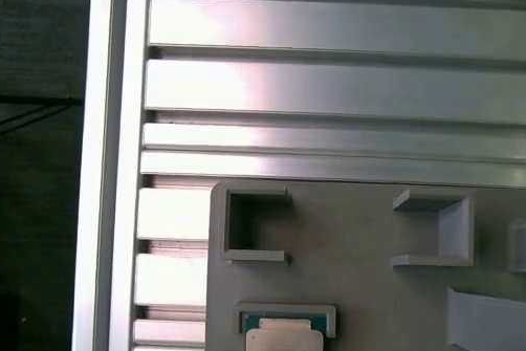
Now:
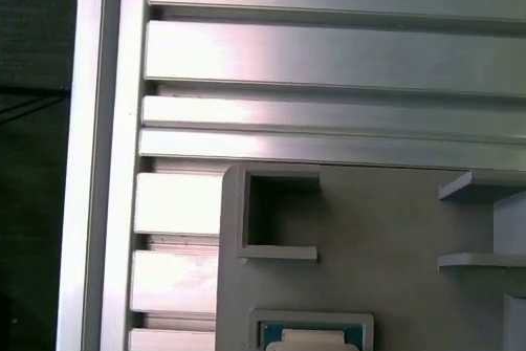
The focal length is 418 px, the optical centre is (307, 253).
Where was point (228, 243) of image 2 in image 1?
[214, 248]
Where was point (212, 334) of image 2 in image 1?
[202, 324]
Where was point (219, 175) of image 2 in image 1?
[208, 189]
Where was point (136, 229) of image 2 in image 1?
[139, 236]
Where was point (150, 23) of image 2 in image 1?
[149, 62]
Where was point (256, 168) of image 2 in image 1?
[235, 186]
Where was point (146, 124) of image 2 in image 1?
[146, 147]
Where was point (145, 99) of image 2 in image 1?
[145, 125]
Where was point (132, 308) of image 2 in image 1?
[136, 302]
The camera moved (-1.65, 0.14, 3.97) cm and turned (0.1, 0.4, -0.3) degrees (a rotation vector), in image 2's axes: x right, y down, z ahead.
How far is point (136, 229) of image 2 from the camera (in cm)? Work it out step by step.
Same point in image 1: (139, 236)
Lens distortion: small
Without the rotation = (139, 236) rotated by (-0.1, -0.4, 0.3) degrees = (136, 236)
Shift in y = 236 - 229 = 7 px, too small to triangulate
Estimated depth: about 21.2 cm
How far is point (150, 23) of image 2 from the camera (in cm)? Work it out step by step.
Same point in image 1: (149, 62)
Lens distortion: small
Without the rotation = (149, 62) rotated by (-0.1, -0.4, 0.3) degrees = (147, 62)
Shift in y = 62 - 23 = 39 px
Pixels from centre = 62 - 253 = -191 px
Depth = (focal length * move down - pixels from centre * move ahead) / shift = (418 * 0.14 - (-191) * 3.97) / 39 = (58.52 - (-758.27)) / 39 = 816.79 / 39 = 20.9 cm
